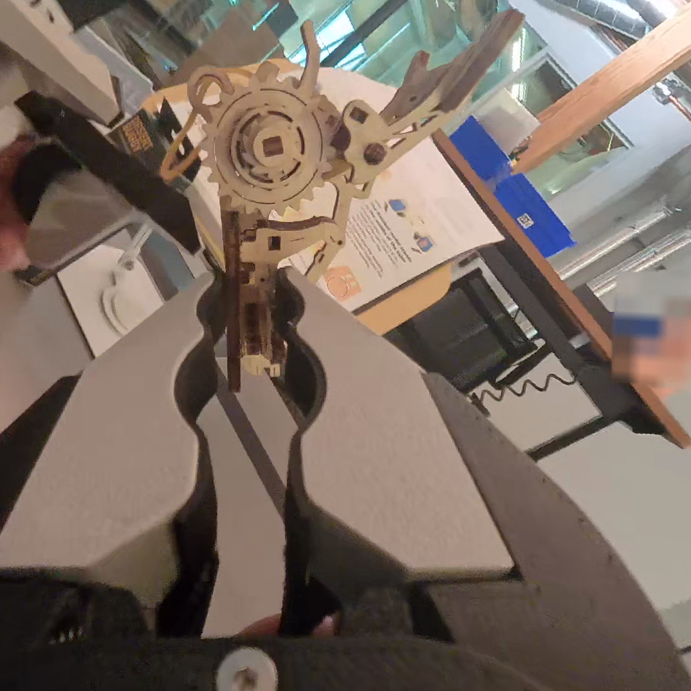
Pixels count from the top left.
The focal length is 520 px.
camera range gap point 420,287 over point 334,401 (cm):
47.8
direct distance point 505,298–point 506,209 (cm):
218.0
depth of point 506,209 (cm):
177.7
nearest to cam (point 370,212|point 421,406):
point 421,406
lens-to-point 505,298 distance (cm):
387.9
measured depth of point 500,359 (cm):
243.7
